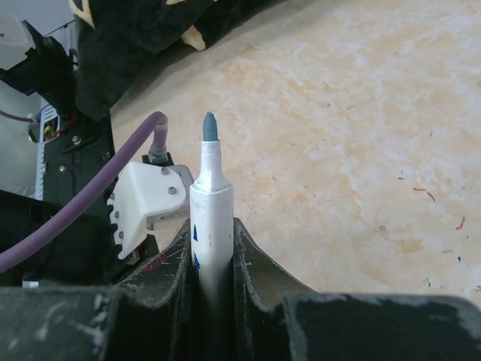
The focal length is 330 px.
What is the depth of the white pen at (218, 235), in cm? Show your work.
Actual size ≈ 1.2 cm
Edge pixels: (192, 236), (233, 235)
Apparent size = √((233 - 192)² + (236 - 235)²) = 41 px
Depth = focal length × actual size / apparent size = 330 × 1.2 / 41 = 9.7 cm
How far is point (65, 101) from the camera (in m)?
0.52
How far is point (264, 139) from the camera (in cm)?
40.9
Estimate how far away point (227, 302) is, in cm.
10.0
